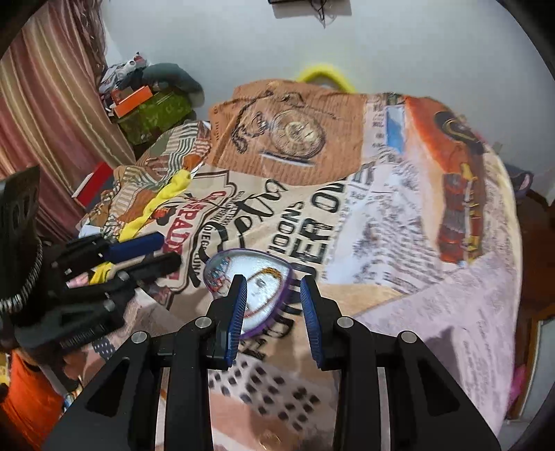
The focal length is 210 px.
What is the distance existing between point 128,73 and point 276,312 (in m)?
1.693

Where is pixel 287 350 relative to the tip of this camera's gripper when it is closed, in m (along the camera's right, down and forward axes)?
(0.014, 0.074, 0.044)

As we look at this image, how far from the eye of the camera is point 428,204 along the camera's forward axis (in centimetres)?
26.6

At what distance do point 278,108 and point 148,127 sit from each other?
1.224 m

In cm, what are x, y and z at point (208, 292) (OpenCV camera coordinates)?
(-7.9, 8.1, 25.8)

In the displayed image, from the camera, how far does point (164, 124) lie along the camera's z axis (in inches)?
50.29

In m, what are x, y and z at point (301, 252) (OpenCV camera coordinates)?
(0.038, 0.028, 0.258)

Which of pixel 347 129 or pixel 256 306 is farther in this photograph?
pixel 347 129

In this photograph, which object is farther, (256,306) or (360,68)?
(360,68)

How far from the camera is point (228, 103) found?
0.478m

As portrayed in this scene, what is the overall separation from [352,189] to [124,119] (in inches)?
63.92

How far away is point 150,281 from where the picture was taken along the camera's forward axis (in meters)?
0.131

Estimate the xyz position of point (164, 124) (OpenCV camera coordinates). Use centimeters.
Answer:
(-76.0, -75.5, 126.6)

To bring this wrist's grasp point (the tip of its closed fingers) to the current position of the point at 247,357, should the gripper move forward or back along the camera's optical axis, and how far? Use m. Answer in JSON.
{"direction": "forward", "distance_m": 0.053}

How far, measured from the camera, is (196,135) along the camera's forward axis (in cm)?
86.8

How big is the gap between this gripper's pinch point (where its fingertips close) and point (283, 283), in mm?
88

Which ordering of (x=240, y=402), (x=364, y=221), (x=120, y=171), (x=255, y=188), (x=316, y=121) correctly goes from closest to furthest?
1. (x=240, y=402)
2. (x=364, y=221)
3. (x=255, y=188)
4. (x=316, y=121)
5. (x=120, y=171)

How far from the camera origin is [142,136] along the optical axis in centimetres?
131.4

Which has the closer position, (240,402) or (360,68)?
(240,402)

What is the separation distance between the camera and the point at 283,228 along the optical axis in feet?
0.915

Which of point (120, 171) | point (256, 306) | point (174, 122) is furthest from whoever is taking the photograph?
point (174, 122)

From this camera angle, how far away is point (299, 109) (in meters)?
0.477

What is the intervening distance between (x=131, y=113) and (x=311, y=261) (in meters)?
1.563

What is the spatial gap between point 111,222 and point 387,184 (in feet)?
2.856

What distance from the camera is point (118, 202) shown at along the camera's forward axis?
2.329ft

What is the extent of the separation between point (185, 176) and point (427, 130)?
650 millimetres

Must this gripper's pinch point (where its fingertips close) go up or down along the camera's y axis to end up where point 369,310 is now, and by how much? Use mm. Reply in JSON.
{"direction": "down", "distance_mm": 37}
